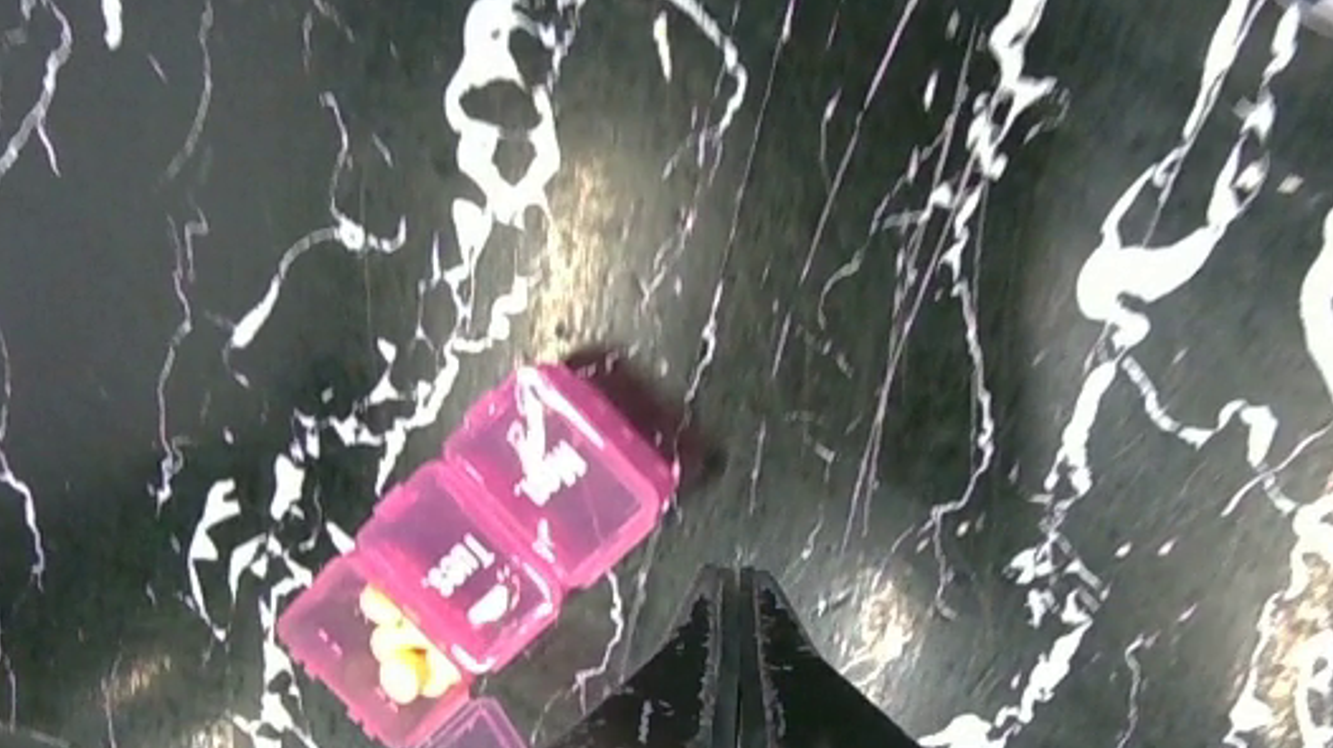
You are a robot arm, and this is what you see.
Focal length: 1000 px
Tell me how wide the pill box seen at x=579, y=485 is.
1.6 inches
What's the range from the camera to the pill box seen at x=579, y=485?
7.4 inches
